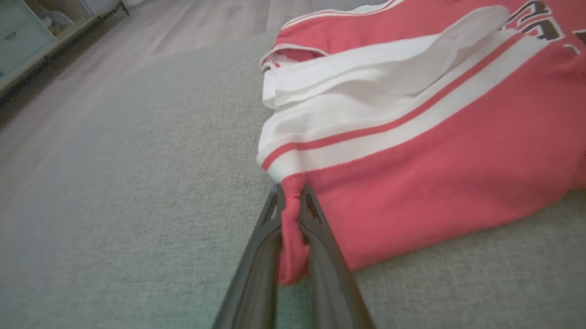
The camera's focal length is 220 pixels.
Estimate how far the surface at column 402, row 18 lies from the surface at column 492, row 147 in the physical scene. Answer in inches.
6.3 inches

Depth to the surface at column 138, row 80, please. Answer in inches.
10.0 inches.

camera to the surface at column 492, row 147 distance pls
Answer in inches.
Looks like 3.4 inches.

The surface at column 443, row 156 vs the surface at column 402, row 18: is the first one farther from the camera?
nope

